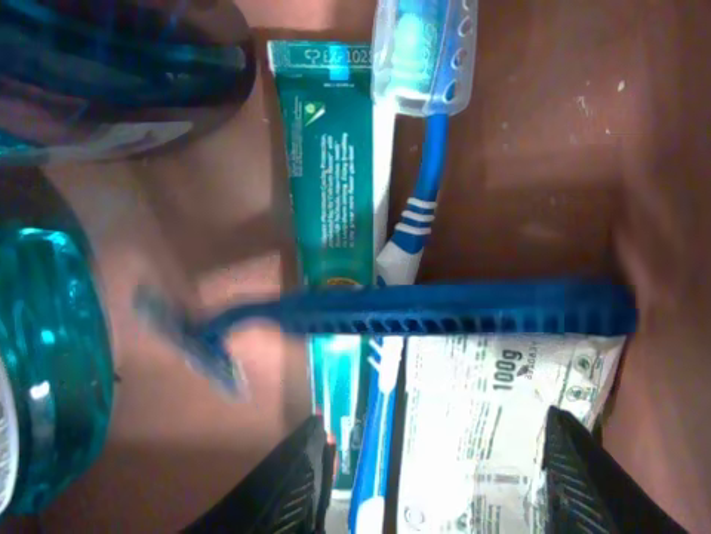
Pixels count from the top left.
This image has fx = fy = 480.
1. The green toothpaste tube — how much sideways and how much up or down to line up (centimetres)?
left by 2.2 and up by 5.1
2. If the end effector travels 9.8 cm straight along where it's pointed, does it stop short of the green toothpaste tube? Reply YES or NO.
NO
